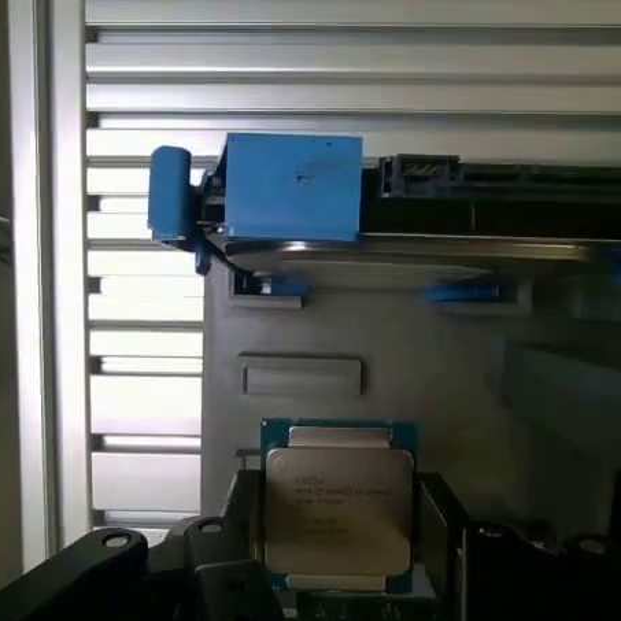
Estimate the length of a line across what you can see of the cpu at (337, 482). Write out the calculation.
Real size ≈ 4.4 cm
Opposite edges: (334, 589), (339, 421)
Apparent size = √((339 − 334)² + (589 − 421)²) = 168 px
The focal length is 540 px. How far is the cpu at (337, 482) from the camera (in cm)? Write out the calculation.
Distance = focal length × real size / apparent size = 540 × 4.4 / 168 = 14.1 cm
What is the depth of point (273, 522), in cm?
14.2
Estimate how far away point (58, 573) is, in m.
0.086
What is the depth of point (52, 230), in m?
0.268
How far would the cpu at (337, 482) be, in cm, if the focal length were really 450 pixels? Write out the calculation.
Distance = focal length × real size / apparent size = 450 × 4.4 / 168 = 11.8 cm
